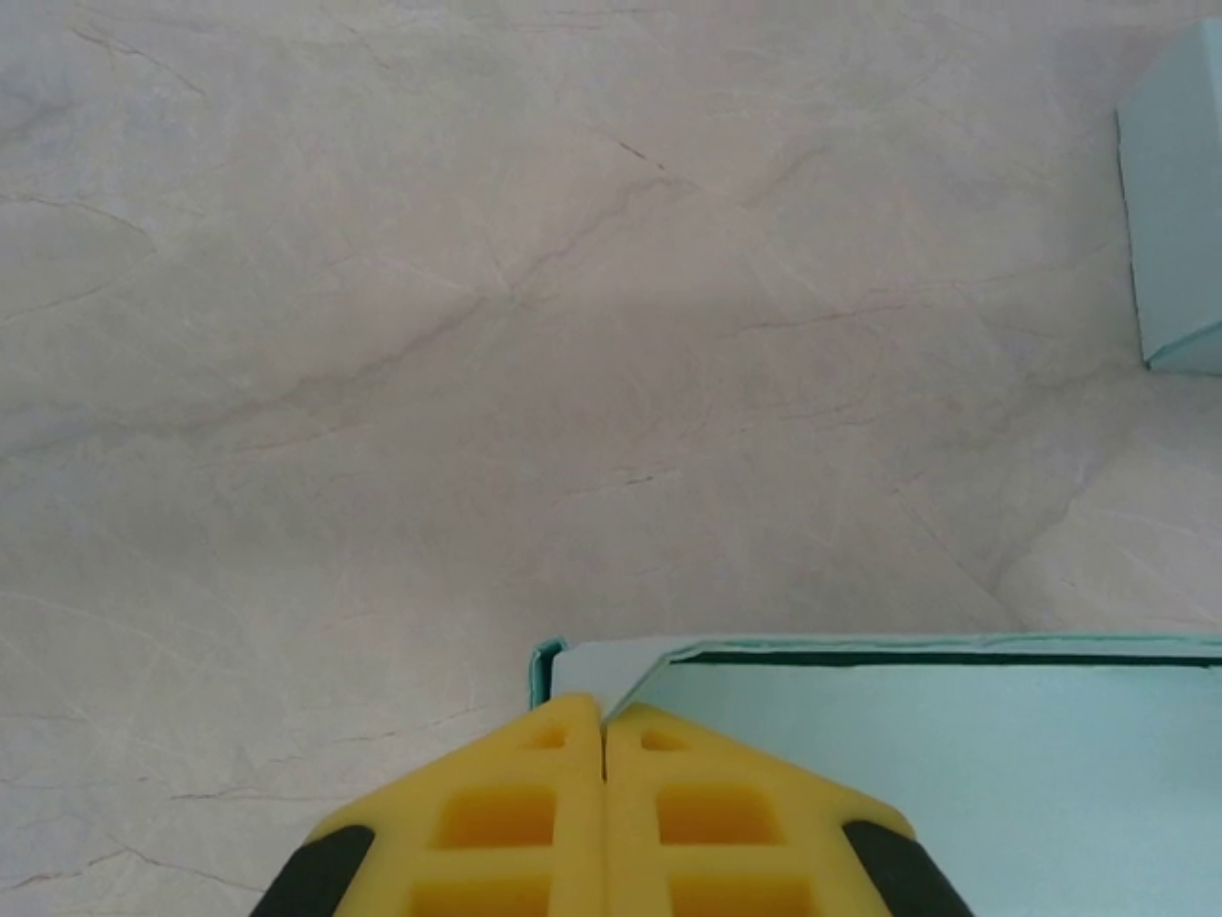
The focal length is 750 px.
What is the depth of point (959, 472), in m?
0.237
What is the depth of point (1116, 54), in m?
0.278
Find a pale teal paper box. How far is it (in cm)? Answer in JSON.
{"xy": [1173, 113], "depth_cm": 24.4}
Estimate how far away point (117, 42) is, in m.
0.255
